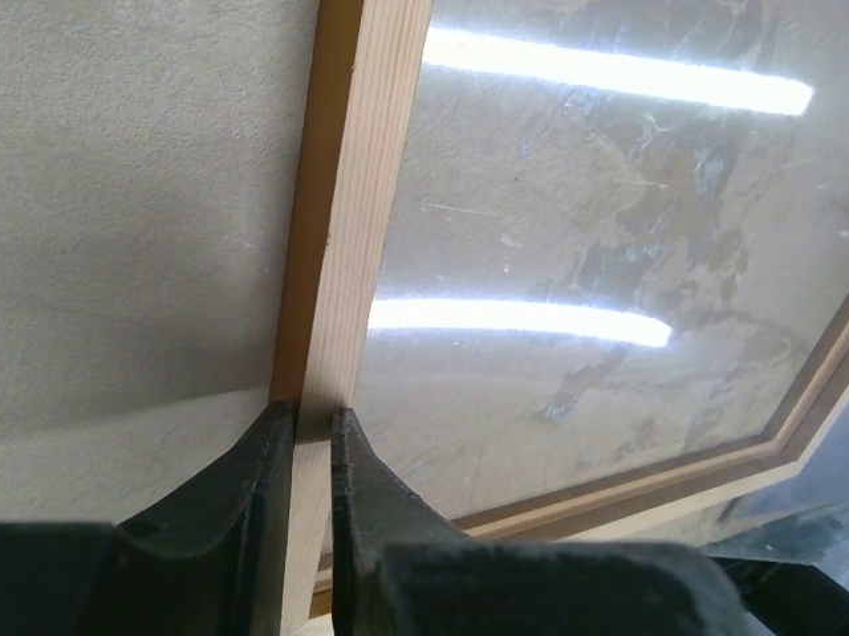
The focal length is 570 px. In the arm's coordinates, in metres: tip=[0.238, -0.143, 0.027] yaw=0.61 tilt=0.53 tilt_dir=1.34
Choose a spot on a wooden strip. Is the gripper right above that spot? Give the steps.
Wooden strip: pixel (370, 32)
Going straight down, the gripper lands at: (290, 382)
Offset right in the image ≈ 0.015 m
Offset up in the image ≈ 0.090 m
Image right, in the arm's axes = (cos(yaw), sin(yaw)) = (cos(0.61), sin(0.61)) = (0.820, 0.573)
Image up, in the arm's axes = (-sin(yaw), cos(yaw)) = (-0.573, 0.820)
Move = offset right × image right + offset up × image up = 0.015 × (0.820, 0.573) + 0.090 × (-0.573, 0.820) = (-0.039, 0.082) m
New position = tip + move = (0.238, -0.143) + (-0.039, 0.082) = (0.199, -0.061) m
Distance to move = √((-0.039)² + 0.082²) = 0.091 m
Lined up (within 0.02 m)? 0.091 ≥ 0.02, so no
